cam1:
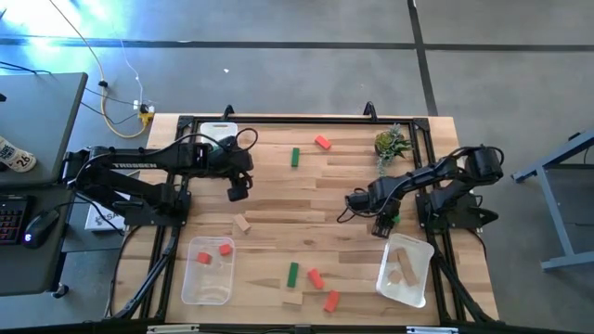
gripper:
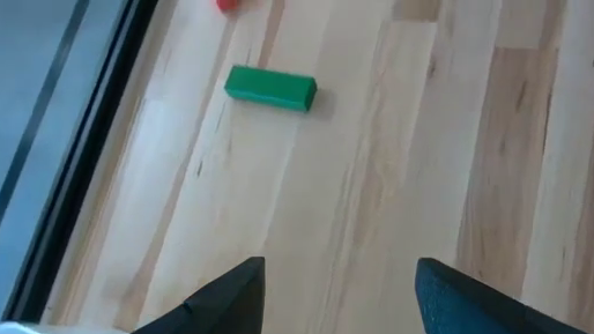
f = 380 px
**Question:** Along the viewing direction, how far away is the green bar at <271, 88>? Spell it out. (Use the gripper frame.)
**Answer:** thirty centimetres

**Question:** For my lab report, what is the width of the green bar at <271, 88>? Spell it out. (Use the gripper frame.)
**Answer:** three centimetres

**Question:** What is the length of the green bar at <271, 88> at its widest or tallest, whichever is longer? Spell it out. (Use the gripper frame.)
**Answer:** eight centimetres

